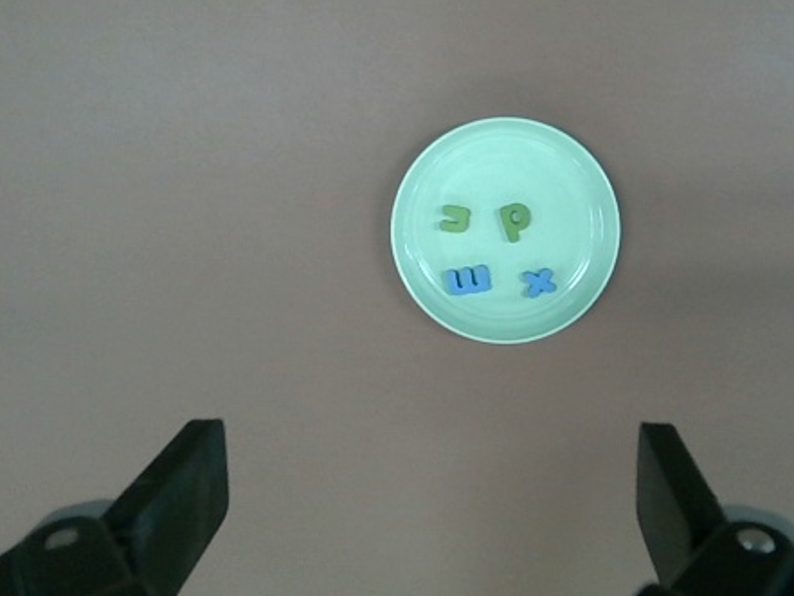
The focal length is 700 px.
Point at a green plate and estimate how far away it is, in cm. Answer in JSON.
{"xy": [508, 146], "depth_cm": 62.4}
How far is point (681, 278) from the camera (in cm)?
64.2
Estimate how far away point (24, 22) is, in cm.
61.9
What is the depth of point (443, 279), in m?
0.636
